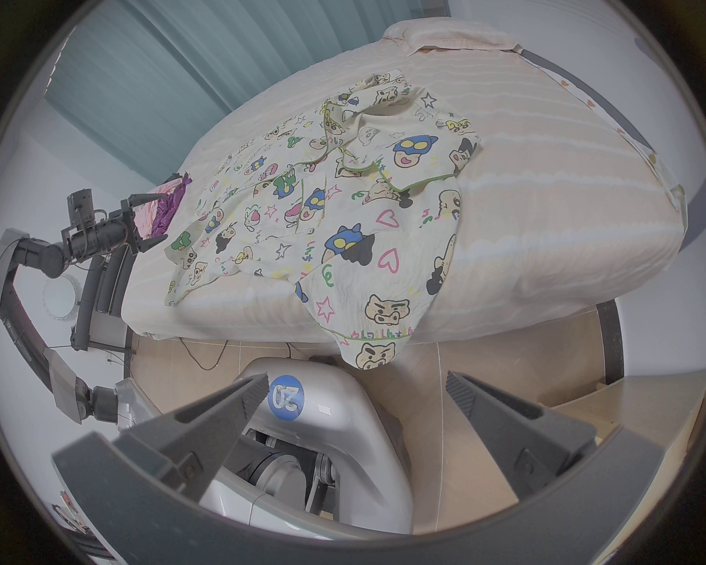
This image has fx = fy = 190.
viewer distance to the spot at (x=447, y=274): 6.6 in.
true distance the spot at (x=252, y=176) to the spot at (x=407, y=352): 23.8 in.
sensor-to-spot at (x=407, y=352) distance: 21.1 in.
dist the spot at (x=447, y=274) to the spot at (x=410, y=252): 1.6 in.
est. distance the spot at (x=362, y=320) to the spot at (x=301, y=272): 3.3 in.
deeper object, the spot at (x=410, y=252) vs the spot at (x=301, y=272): The spot at (x=301, y=272).
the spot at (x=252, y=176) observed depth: 13.3 in.
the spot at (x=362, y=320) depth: 7.6 in.
